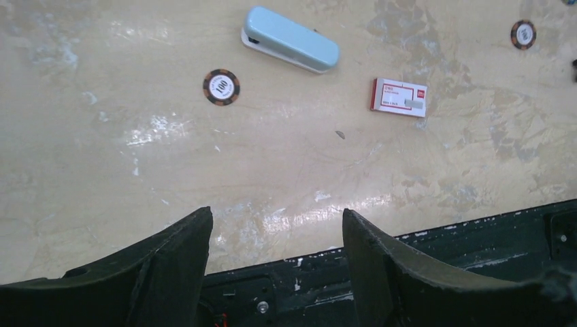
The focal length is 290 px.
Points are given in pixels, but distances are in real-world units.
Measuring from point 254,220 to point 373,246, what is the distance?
262 mm

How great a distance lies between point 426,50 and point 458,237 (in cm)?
25.4

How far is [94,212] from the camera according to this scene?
309mm

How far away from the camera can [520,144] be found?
16.30 inches

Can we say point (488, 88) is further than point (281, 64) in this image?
Yes

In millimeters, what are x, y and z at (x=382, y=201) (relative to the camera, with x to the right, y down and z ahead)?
(115, 45, 376)

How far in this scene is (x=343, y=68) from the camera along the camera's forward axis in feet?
1.157

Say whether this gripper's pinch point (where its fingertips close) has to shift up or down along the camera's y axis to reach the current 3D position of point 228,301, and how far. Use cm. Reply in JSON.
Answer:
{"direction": "down", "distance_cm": 13.2}

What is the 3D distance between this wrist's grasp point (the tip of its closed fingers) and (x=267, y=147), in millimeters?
200

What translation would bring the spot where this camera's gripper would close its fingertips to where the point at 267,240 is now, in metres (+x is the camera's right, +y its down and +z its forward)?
(-0.022, 0.064, 0.201)

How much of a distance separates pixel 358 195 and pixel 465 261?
0.621 feet

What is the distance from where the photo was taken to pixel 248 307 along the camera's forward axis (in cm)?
34.2

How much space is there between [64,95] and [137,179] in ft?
0.363

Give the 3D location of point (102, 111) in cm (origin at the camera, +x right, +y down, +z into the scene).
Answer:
(-20.0, -5.7, 30.3)

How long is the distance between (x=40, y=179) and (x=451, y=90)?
0.491 metres

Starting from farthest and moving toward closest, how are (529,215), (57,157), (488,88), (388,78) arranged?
(529,215) > (488,88) > (388,78) > (57,157)

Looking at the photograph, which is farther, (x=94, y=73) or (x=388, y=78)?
(x=388, y=78)

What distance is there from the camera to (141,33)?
30.5 centimetres

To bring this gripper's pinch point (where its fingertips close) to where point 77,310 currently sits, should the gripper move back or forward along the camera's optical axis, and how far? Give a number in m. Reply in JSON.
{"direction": "back", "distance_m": 0.095}

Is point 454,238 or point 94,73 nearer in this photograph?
point 94,73

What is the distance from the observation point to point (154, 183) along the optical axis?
0.319 metres

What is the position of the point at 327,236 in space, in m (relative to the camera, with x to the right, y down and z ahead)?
(0.043, 0.087, 0.364)

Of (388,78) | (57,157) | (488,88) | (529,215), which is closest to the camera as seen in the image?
(57,157)

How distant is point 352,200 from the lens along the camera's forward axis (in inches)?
14.46

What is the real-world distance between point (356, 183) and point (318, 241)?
3.39 inches

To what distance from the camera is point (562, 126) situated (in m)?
0.427

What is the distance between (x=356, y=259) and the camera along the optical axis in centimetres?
11.8
